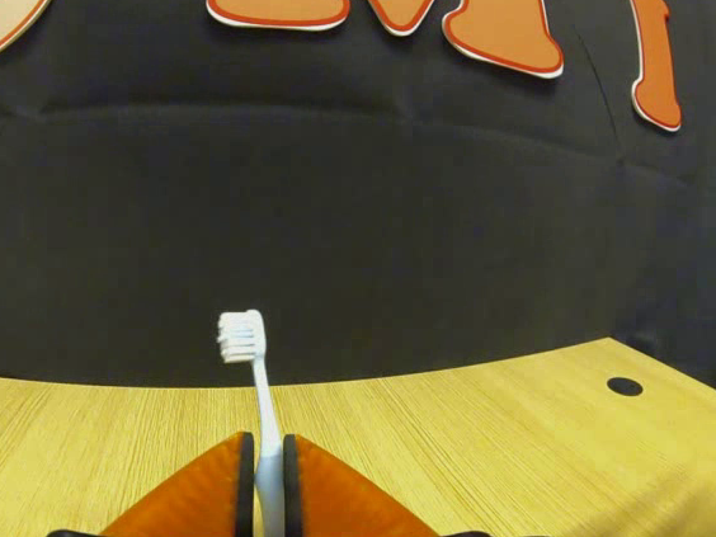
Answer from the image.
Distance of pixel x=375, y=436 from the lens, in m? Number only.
0.345
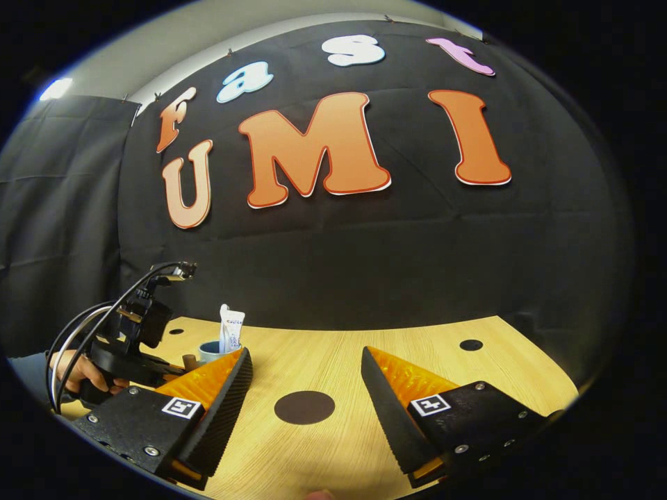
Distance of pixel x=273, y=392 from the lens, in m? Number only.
0.286
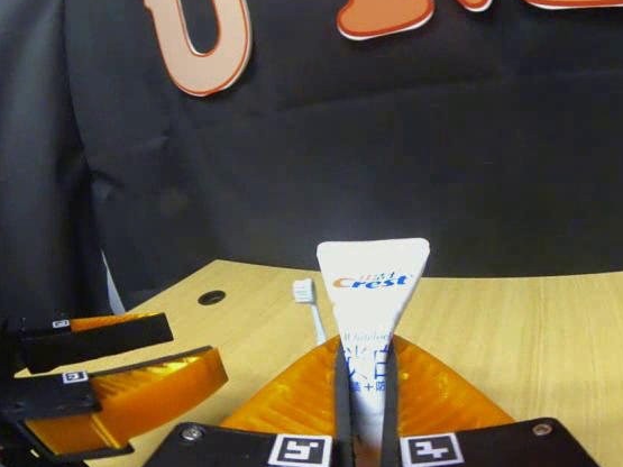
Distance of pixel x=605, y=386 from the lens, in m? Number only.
0.219
